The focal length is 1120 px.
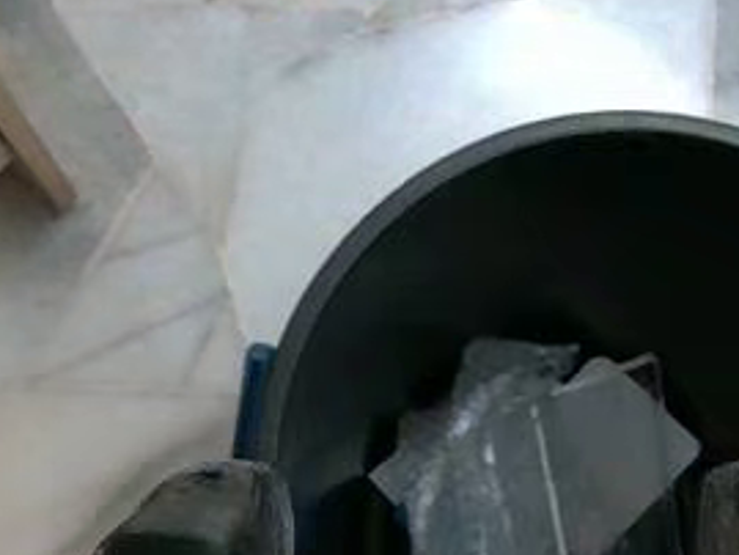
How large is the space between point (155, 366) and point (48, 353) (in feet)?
0.212

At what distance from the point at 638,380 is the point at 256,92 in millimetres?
320

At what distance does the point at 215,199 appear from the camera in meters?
0.730

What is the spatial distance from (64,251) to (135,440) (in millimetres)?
124

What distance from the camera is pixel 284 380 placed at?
39.9 cm

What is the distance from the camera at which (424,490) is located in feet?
1.818

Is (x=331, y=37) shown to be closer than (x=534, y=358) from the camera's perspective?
No

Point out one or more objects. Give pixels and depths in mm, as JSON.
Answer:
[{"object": "trash", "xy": [545, 542], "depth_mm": 556}]

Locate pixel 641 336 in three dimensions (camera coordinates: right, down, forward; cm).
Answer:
(14.5, 3.2, 59.3)

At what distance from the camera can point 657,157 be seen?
460mm

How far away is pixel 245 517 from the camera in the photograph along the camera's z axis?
0.079m

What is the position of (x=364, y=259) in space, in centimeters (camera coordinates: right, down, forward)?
(-0.2, -0.6, 41.1)

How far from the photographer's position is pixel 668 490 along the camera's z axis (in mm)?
595

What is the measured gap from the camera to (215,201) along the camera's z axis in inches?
28.69

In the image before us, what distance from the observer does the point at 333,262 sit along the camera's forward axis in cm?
40.4

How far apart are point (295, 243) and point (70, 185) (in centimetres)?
14.3
